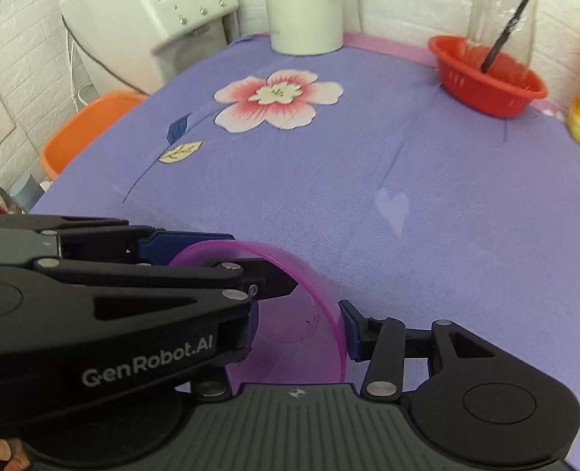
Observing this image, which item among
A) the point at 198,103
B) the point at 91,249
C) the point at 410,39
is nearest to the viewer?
the point at 91,249

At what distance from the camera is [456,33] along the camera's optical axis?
1.118ft

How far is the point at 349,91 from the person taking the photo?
32.4 centimetres

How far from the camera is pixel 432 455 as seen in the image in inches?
1.34

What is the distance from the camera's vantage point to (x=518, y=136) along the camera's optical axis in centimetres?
26.4

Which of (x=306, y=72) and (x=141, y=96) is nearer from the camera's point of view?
(x=306, y=72)

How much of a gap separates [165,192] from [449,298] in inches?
9.99

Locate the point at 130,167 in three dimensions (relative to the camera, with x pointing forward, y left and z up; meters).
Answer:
(0.284, 0.179, 0.076)

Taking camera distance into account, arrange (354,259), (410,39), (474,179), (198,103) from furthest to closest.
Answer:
1. (410,39)
2. (198,103)
3. (474,179)
4. (354,259)

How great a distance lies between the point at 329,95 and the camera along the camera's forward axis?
1.051 ft

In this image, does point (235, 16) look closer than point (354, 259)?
No

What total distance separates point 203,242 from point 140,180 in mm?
186

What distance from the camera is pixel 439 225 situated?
8.11 inches

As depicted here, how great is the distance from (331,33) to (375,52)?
8.0 centimetres

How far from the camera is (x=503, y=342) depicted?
14.9 centimetres

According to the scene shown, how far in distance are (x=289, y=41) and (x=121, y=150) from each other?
0.305m

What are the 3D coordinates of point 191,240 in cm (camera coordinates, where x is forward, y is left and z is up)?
(13.6, 4.8, -0.3)

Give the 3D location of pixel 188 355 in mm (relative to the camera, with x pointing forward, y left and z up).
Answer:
(63, 25, -29)

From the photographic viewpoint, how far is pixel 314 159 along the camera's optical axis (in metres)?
0.257

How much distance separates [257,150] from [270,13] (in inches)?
11.88

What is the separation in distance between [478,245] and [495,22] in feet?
0.945

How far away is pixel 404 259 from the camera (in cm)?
19.4

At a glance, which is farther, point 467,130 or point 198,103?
point 198,103
